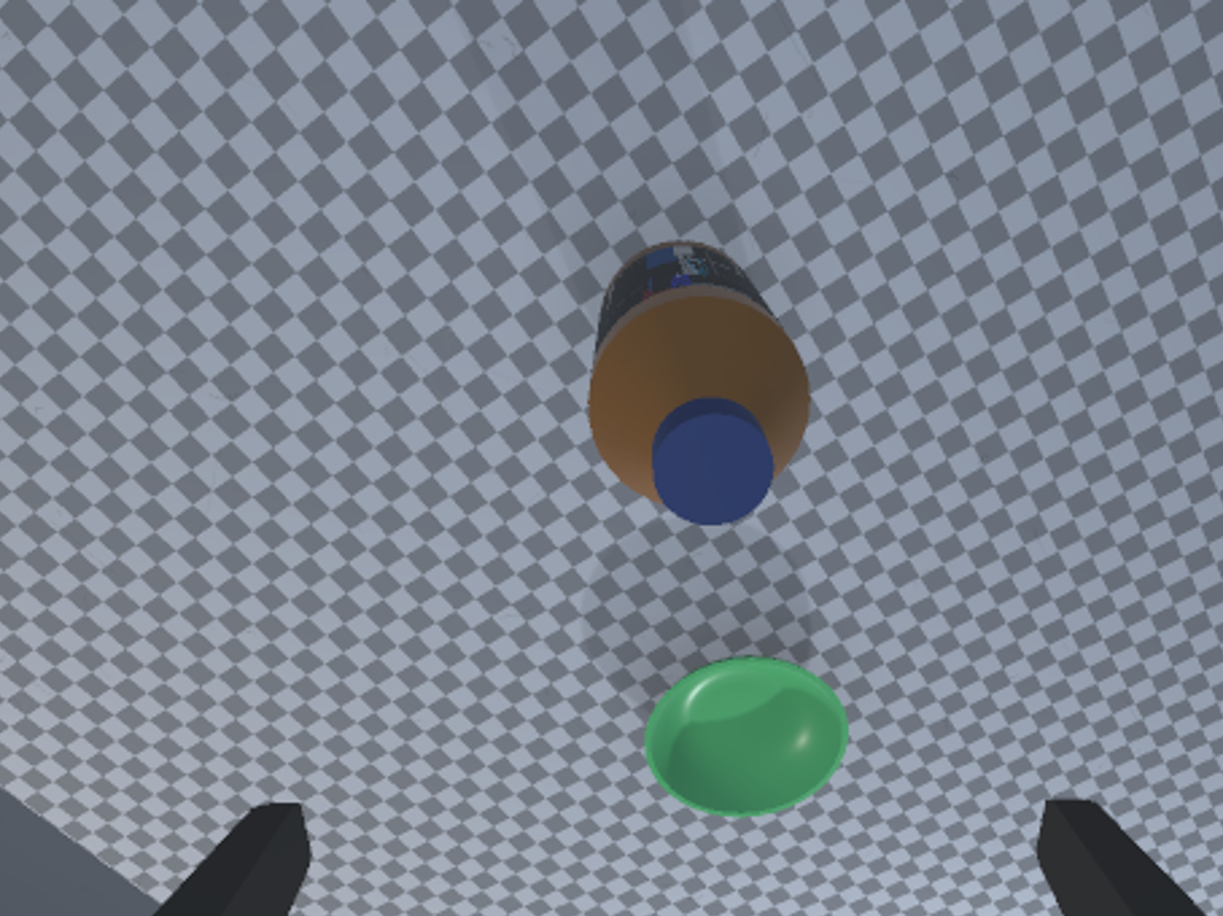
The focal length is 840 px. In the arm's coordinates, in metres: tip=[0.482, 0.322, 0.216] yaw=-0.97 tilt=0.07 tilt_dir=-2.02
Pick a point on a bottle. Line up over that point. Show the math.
Bottle: at (693, 378)
Where the gripper would land: (648, 425)
Gap right in the picture ≈ 0.012 m
Gap up in the picture ≈ 0.012 m
Picture right, in the arm's axes = (cos(yaw), sin(yaw)) = (cos(-0.97), sin(-0.97)) = (0.565, -0.825)
Picture up, in the arm's axes = (-sin(yaw), cos(yaw)) = (0.825, 0.565)
Move = gap right × picture right + gap up × picture up = 0.012 × (0.565, -0.825) + 0.012 × (0.825, 0.565) = (0.017, -0.003) m
Goal = tip + move = (0.482, 0.322) + (0.017, -0.003) = (0.499, 0.319) m
Length of the move = √(0.017² + (-0.003)²) = 0.017 m
Lined up already (within 0.02 m)? 0.017 < 0.02, so yes
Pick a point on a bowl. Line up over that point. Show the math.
Bowl: at (747, 736)
Where the gripper would land: (648, 425)
Gap right in the picture ≈ 0.051 m
Gap up in the picture ≈ -0.221 m
Picture right, in the arm's axes = (cos(yaw), sin(yaw)) = (cos(-0.97), sin(-0.97)) = (0.565, -0.825)
Picture up, in the arm's axes = (-sin(yaw), cos(yaw)) = (0.825, 0.565)
Move = gap right × picture right + gap up × picture up = 0.051 × (0.565, -0.825) + (-0.221) × (0.825, 0.565) = (-0.154, -0.167) m
Goal = tip + move = (0.482, 0.322) + (-0.154, -0.167) = (0.328, 0.155) m
Length of the move = √((-0.154)² + (-0.167)²) = 0.227 m
Lined up already (within 0.02 m)? 0.227 ≥ 0.02, so no
